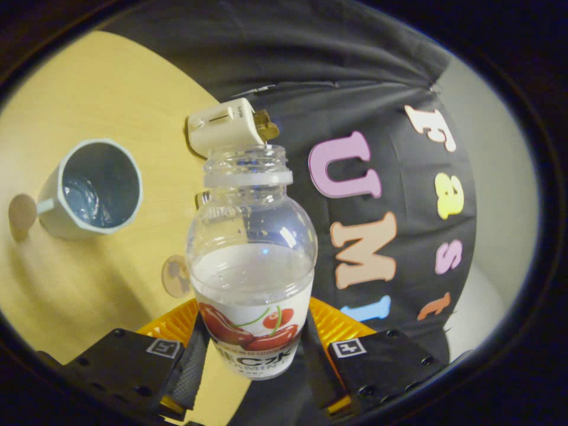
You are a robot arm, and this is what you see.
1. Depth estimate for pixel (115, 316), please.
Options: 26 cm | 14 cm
14 cm
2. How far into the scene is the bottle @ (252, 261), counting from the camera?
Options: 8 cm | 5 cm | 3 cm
8 cm
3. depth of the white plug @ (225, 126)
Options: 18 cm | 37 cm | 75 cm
37 cm
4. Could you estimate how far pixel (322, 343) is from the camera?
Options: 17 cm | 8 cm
8 cm
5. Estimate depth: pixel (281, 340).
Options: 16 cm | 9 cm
9 cm
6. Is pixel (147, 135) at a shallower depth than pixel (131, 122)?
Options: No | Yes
No
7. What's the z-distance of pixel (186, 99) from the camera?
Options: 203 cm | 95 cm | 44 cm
44 cm
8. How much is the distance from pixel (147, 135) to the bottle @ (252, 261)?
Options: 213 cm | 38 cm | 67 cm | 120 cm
38 cm
